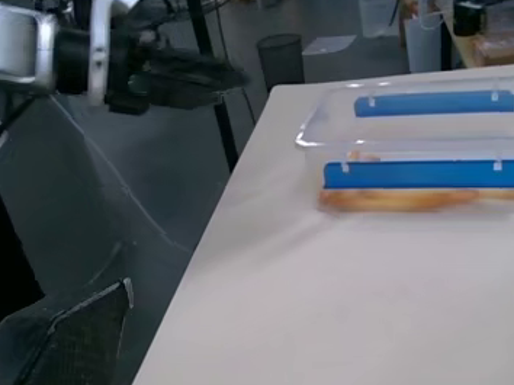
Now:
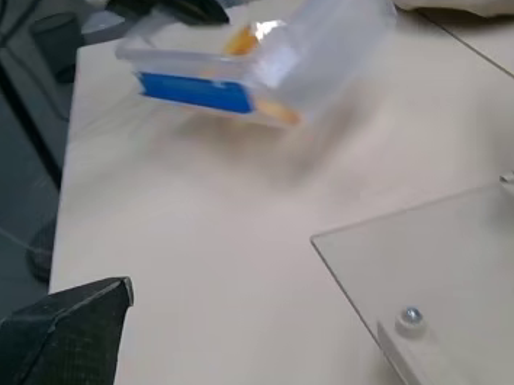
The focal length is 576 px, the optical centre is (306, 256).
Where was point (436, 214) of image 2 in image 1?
out of view
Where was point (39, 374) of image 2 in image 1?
on the gripper
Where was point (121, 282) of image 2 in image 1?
on the gripper
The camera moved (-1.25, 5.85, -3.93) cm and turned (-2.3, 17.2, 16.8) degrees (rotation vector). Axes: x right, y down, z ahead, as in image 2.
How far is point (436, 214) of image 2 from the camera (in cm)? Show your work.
Match in image 1: out of view, so can't triangulate
Estimated depth ≈ 33.9 cm
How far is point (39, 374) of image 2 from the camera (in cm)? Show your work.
Match in image 1: it moves with the camera, so can't triangulate
Estimated depth ≈ 6.7 cm
